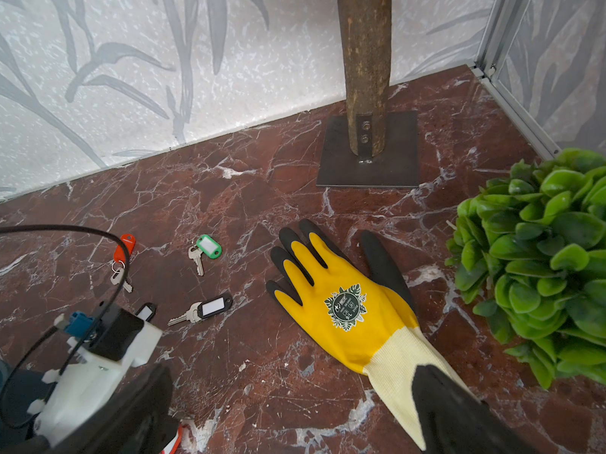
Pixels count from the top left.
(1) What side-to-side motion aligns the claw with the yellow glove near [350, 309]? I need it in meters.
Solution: I'd say 0.062 m right.
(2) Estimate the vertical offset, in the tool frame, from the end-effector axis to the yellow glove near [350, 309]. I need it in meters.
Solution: You'd move 0.104 m down.
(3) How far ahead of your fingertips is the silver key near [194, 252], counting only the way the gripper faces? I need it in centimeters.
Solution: Roughly 27.0 cm.
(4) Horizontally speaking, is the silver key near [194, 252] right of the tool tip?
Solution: No
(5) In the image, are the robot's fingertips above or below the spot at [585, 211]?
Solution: The robot's fingertips appear below the spot at [585, 211] in the image.
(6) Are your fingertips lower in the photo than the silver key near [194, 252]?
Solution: Yes.
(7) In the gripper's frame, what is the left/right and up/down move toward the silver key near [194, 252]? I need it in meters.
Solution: Move 0.150 m left and 0.117 m down.
